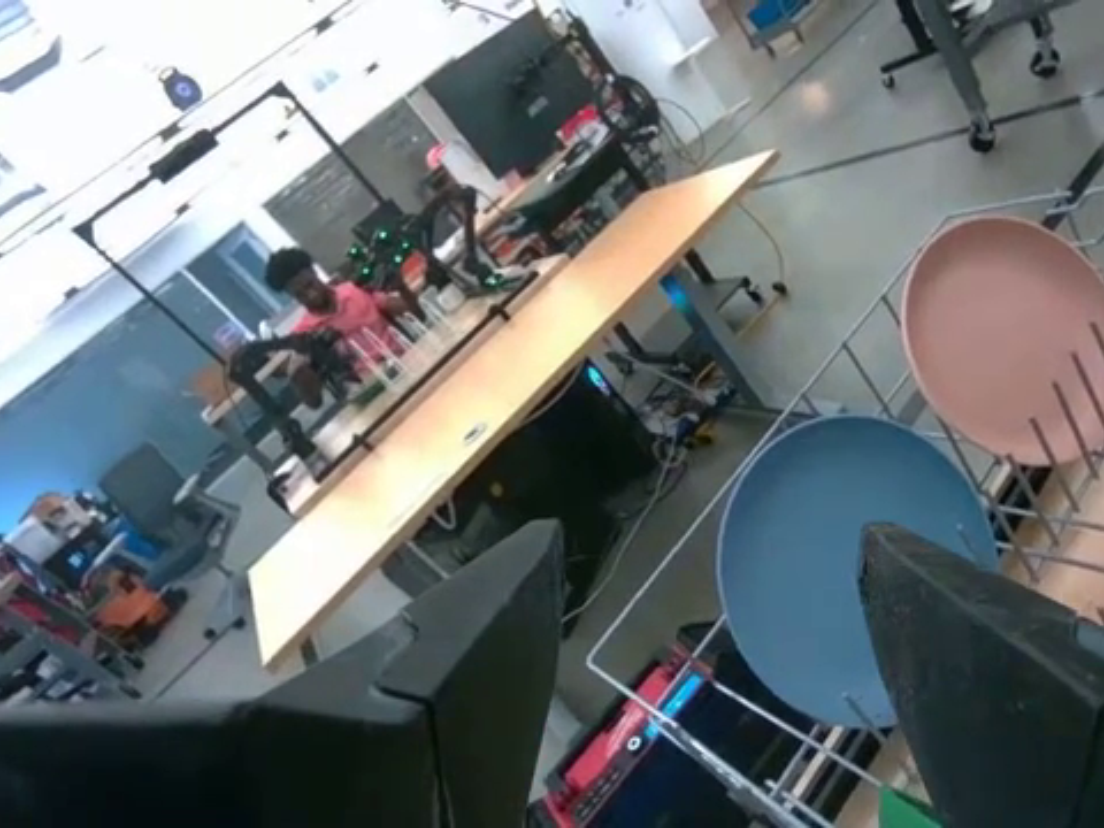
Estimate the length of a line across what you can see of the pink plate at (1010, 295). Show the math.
Real size ≈ 19.3 cm
Edges: (975, 218), (1055, 460)
Apparent size = √((1055 - 975)² + (460 - 218)²) = 255 px
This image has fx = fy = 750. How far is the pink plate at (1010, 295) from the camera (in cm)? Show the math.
Depth = focal length × real size / apparent size = 750 × 19.3 / 255 = 56.8 cm
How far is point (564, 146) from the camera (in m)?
2.927
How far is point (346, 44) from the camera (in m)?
4.001
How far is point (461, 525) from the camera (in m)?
2.134
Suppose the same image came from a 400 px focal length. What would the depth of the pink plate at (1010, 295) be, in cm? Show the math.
Depth = focal length × real size / apparent size = 400 × 19.3 / 255 = 30.3 cm
